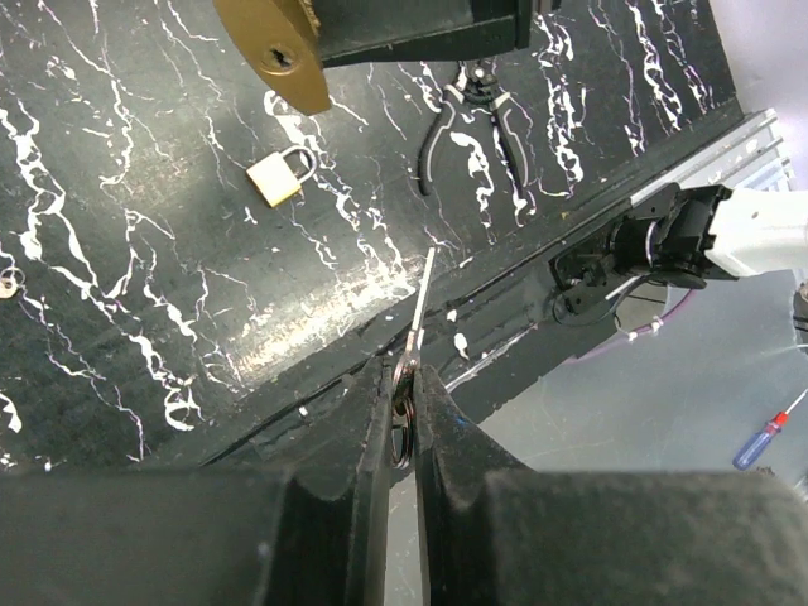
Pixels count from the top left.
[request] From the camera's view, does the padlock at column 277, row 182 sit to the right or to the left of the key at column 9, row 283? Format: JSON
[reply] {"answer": "right"}
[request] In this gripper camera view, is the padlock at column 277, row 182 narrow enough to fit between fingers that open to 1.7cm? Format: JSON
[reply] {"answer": false}
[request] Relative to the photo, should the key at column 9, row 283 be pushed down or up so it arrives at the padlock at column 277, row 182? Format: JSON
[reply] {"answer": "up"}
